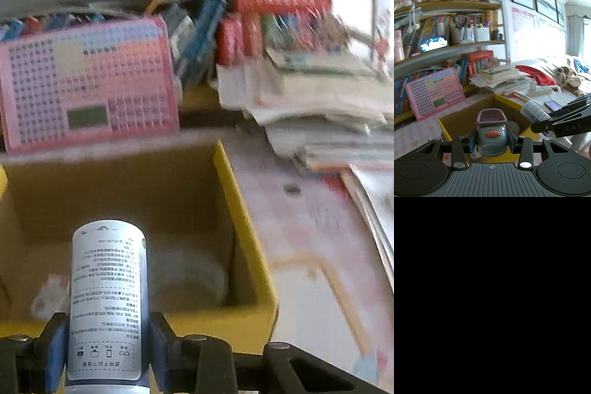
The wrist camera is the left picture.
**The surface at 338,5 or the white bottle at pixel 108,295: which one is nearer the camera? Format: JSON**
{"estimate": "white bottle at pixel 108,295"}

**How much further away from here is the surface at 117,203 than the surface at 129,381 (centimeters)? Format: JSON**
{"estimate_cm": 30.2}

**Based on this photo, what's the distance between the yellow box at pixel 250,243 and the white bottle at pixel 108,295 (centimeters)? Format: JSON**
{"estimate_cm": 16.3}

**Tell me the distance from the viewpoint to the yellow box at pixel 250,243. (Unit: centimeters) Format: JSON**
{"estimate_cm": 27.4}

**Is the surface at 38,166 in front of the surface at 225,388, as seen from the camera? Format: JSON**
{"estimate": false}

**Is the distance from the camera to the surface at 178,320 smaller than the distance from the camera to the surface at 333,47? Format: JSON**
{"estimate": true}

